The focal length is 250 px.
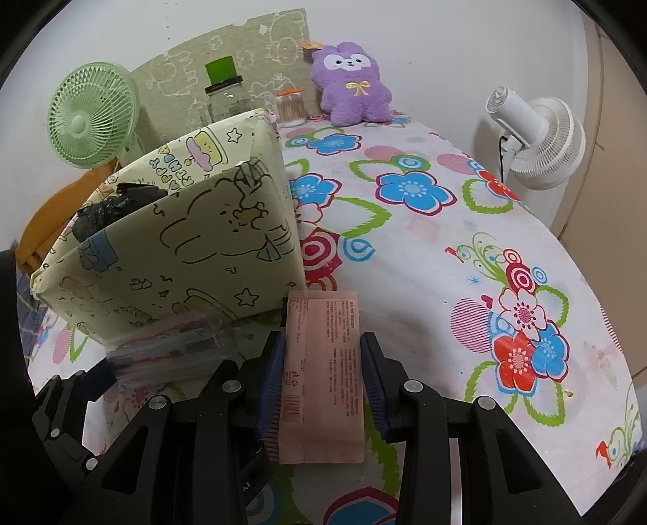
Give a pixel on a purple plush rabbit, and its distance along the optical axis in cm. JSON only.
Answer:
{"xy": [352, 85], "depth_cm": 34.6}

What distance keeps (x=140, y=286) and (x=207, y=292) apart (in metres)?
0.039

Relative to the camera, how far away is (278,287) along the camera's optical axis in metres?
0.138

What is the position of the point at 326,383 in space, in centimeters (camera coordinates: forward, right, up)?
(10.7, 0.2, -4.9)

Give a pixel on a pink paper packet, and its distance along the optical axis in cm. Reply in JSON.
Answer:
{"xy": [322, 372], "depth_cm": 11.1}

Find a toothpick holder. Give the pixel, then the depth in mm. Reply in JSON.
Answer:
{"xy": [291, 107], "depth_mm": 409}

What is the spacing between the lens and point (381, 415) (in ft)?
0.229

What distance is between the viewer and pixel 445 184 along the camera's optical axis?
0.227 metres

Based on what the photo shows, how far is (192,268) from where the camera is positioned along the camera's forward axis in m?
0.112

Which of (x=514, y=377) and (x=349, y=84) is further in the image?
(x=349, y=84)

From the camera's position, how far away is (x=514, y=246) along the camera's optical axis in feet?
0.524

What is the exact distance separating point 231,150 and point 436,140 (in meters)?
0.296

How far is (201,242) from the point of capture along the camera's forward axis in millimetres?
102

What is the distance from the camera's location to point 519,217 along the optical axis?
0.591 ft

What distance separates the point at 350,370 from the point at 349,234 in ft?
0.377

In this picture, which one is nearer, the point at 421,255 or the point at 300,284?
the point at 300,284

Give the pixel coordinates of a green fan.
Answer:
[91, 115]

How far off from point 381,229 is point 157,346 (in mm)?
183

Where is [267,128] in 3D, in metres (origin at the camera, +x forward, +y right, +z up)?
(0.138, -0.035, 0.096)

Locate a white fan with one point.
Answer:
(538,137)

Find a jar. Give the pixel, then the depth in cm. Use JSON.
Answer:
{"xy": [227, 97], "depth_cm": 32.7}

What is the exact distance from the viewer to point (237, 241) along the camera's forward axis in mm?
108

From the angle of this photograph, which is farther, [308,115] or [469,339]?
[308,115]
